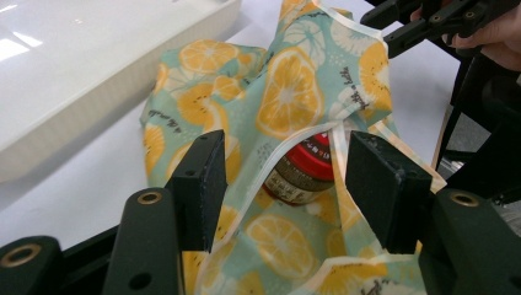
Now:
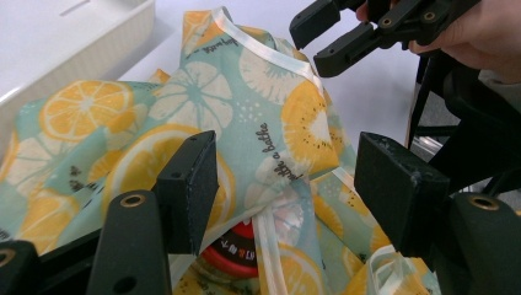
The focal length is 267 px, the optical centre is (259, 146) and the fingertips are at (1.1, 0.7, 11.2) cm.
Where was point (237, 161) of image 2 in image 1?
[326, 88]
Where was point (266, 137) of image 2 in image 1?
[347, 75]
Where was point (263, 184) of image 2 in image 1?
[342, 104]
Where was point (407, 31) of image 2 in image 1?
[451, 25]
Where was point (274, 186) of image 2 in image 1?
[349, 108]
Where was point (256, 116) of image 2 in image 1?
[340, 62]
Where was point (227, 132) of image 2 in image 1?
[321, 68]
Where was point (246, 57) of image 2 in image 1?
[335, 25]
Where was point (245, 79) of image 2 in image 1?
[334, 39]
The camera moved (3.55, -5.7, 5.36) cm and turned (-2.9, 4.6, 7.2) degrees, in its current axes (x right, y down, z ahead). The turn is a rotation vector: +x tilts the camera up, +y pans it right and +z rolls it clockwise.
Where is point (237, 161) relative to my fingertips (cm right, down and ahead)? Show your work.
Match in image 1: (326, 88)
Lens distortion: small
Corrected for the turn = (326, 88) rotated by (2.9, -4.6, -7.2) degrees = (296, 68)
Shift in y = 68 - 161 = -93 px
Pixels from centre = 68 - 146 = -78 px
Depth = (focal length * move down - pixels from centre * move ahead) / shift = (267 * (-5.7) - (-78) * 5.36) / (-93) = (-1521.9 - (-418.08)) / (-93) = -1103.82 / (-93) = 11.9 cm
Right of the camera = (x - centre x) * depth / focal length = (237 - 259) * 11.9 / 267 = -1.0 cm
Down from the camera = (y - centre y) * depth / focal length = (161 - 146) * 11.9 / 267 = 0.7 cm
From the fingertips = (right, down, depth) - fingertips = (-1.0, 0.7, 11.9) - (1.1, 0.7, 11.2) = (-2.1, 0.0, 0.7) cm
Between the fingers? maybe
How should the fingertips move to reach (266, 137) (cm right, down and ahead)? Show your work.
Match in image 1: (347, 75)
Lens distortion: small
Corrected for the turn = (347, 75) rotated by (2.9, -4.6, -7.2) degrees = (315, 53)
Shift in y = 53 - 137 = -84 px
Pixels from centre = 53 - 146 = -93 px
Depth = (focal length * move down - pixels from centre * move ahead) / shift = (267 * (-5.7) - (-93) * 5.36) / (-84) = (-1521.9 - (-498.48)) / (-84) = -1023.42 / (-84) = 12.2 cm
Right of the camera = (x - centre x) * depth / focal length = (266 - 259) * 12.2 / 267 = 0.3 cm
Down from the camera = (y - centre y) * depth / focal length = (137 - 146) * 12.2 / 267 = -0.4 cm
From the fingertips = (right, down, depth) - fingertips = (0.3, -0.4, 12.2) - (1.1, 0.7, 11.2) = (-0.8, -1.1, 1.0) cm
Between the fingers? maybe
